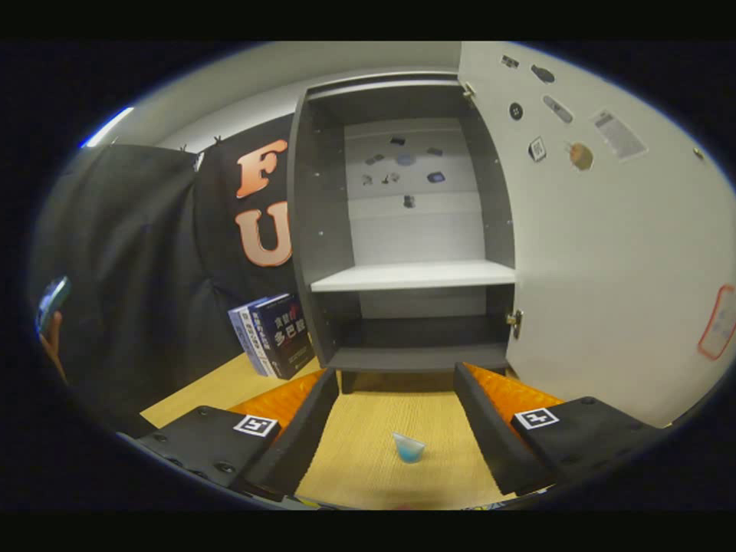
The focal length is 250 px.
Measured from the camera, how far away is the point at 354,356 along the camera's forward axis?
1.813ft

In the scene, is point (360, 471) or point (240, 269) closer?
point (360, 471)

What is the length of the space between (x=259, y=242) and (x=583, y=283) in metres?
1.030

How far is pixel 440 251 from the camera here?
2.220 ft

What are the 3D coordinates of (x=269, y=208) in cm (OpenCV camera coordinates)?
(-39.4, -30.5, 91.2)

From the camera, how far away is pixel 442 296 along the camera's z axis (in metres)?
0.718

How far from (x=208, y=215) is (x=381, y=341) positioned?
42.13 inches

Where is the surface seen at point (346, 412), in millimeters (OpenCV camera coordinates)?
(-53, 325, 453)

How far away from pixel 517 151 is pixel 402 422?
593mm

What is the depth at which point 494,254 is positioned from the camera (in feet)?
1.783

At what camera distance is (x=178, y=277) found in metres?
0.973

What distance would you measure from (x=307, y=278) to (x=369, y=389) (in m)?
0.320

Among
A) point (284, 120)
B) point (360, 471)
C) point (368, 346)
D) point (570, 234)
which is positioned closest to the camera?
point (570, 234)

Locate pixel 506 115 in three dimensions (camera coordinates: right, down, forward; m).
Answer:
(0.219, -0.315, 0.285)

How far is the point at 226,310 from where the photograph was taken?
3.482ft

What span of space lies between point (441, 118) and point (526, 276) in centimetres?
61.6

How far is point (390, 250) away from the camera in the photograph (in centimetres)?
71.0

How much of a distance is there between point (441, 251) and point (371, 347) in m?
0.353

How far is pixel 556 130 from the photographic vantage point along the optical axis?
0.600 feet

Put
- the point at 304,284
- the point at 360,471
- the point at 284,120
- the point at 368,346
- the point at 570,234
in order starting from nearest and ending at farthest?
the point at 570,234
the point at 360,471
the point at 304,284
the point at 368,346
the point at 284,120

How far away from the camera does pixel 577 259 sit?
21.7 cm

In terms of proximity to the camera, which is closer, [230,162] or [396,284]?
[396,284]

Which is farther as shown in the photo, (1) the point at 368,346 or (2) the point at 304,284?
(1) the point at 368,346
